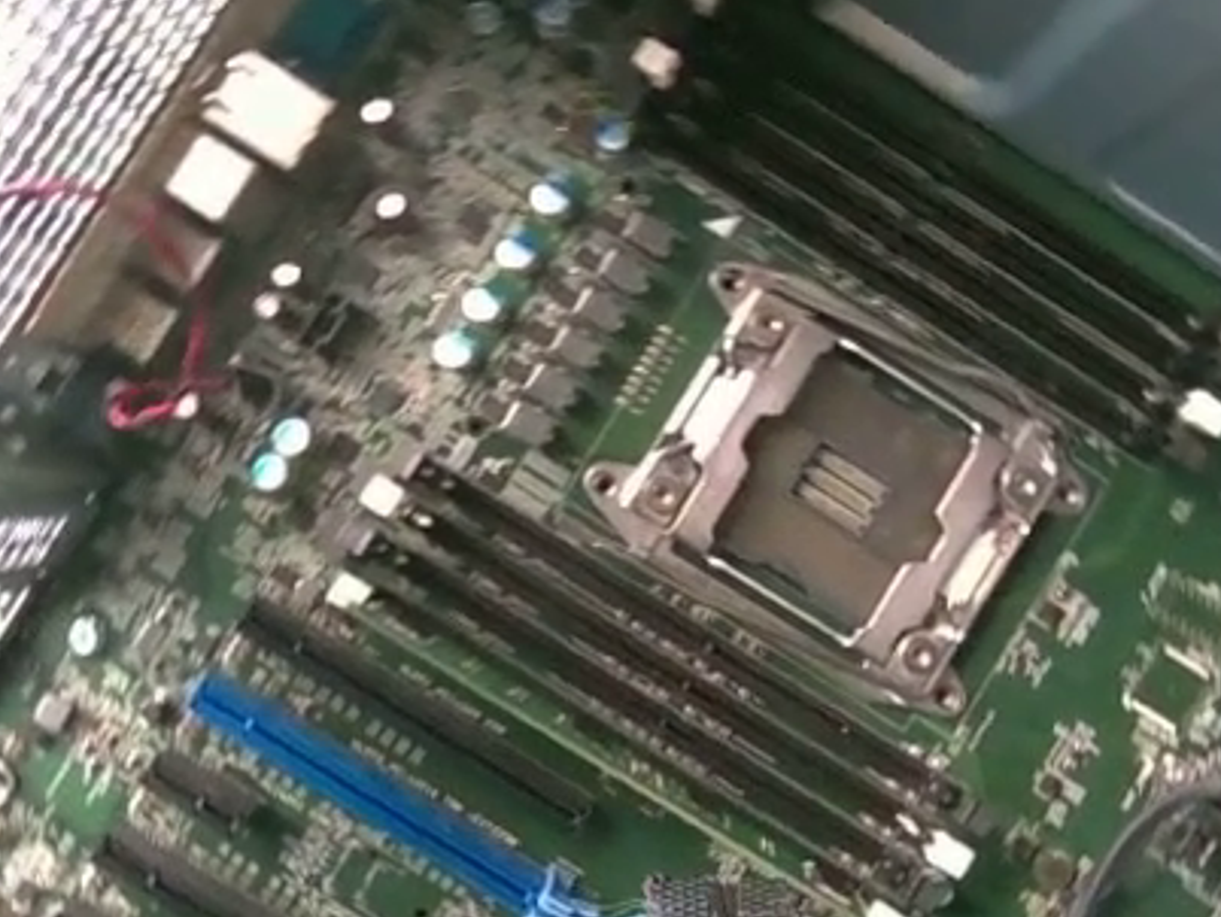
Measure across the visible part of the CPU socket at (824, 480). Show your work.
Actual size ≈ 8.6 cm
Edges: (678, 406), (1006, 572)
Size in pixels = sqrt((1006 - 678)^2 + (572 - 406)^2) = 368 px
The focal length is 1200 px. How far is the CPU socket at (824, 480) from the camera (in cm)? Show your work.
Distance from the camera = focal length * actual size / size in pixels = 1200 * 8.6 / 368 = 28.0 cm
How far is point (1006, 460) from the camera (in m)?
0.28
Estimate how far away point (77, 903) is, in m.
0.27
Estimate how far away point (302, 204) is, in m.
0.28
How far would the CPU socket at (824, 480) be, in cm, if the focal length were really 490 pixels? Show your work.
Distance from the camera = focal length * actual size / size in pixels = 490 * 8.6 / 368 = 11.5 cm
